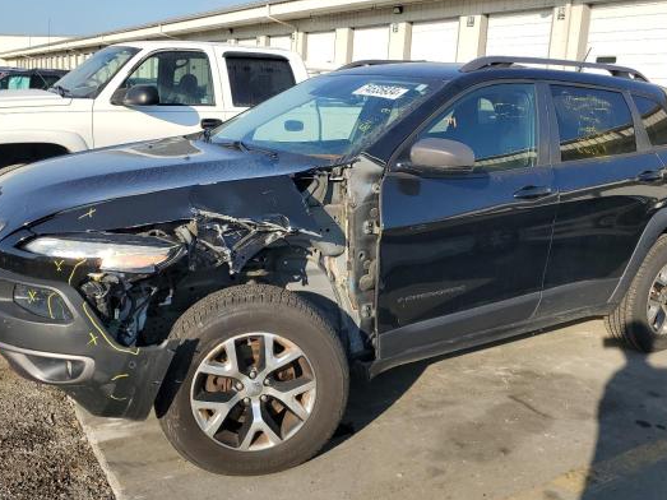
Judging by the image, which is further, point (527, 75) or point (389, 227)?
point (527, 75)

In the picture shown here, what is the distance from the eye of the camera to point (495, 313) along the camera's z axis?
3.68 metres

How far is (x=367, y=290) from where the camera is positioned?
3189 mm

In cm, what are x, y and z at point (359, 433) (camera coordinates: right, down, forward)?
(13, 94, 347)

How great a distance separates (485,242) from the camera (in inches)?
137

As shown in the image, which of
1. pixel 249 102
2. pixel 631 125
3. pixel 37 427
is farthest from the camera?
pixel 249 102

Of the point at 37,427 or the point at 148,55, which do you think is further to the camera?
the point at 148,55

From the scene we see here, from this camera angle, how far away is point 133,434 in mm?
3369

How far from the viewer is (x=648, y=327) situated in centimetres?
459

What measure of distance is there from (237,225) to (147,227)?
1.26 feet

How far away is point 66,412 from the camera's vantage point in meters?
3.55

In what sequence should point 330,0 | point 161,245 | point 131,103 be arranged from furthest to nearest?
point 330,0, point 131,103, point 161,245

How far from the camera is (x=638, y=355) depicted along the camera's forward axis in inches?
186

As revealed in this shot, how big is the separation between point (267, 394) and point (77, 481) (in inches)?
36.1

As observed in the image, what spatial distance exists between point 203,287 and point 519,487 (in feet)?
5.59

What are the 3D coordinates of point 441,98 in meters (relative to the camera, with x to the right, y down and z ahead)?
(0.56, -0.78, 3.46)

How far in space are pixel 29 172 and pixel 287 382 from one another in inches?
67.0

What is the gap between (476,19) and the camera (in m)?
17.9

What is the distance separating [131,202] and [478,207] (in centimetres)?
170

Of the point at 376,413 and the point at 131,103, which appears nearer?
the point at 376,413

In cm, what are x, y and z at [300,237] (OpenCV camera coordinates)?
(-15, -6, 305)

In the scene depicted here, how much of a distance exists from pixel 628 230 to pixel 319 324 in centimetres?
232

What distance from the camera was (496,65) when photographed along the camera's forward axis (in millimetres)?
3887
